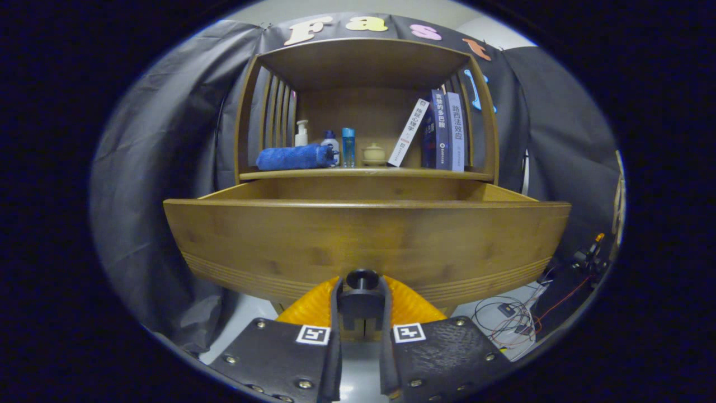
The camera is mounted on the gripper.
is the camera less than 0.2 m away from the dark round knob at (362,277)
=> Yes
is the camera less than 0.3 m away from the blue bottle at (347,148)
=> No
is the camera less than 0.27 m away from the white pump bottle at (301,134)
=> No
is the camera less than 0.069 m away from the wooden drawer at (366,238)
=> No
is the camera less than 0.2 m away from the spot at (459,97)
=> No
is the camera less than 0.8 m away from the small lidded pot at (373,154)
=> Yes
